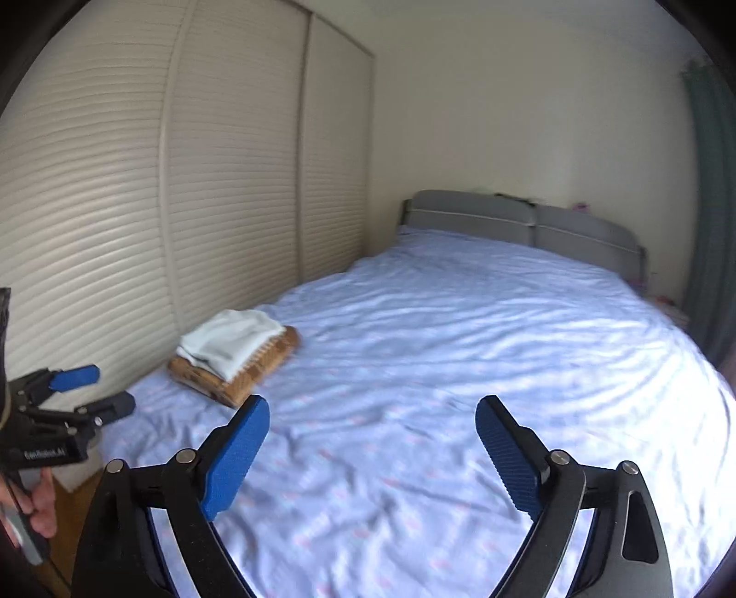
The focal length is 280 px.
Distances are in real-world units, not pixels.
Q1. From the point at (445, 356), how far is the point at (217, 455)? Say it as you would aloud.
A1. Fifty-five centimetres.

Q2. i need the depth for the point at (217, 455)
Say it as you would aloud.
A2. Seven centimetres.

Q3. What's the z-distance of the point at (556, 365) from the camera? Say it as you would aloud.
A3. Fifty-three centimetres.

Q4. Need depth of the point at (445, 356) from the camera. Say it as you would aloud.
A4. Fifty-eight centimetres.

